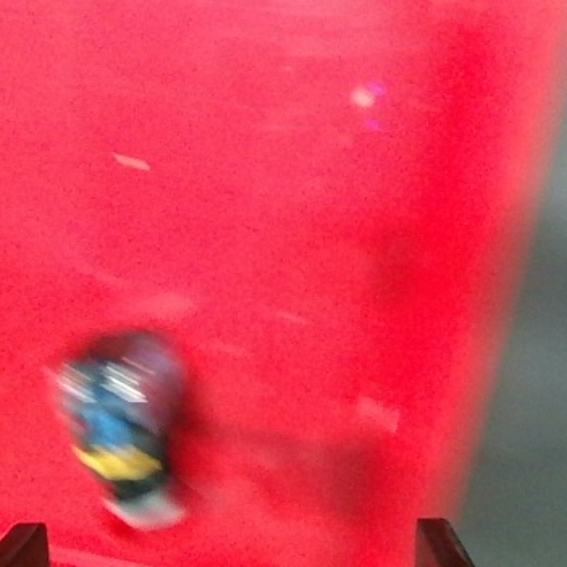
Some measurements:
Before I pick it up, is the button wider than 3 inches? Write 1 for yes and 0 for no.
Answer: 0
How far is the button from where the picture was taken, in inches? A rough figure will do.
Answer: 9 inches.
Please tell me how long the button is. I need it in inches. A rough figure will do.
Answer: 3 inches.
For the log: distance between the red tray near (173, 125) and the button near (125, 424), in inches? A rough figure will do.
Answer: 4 inches.
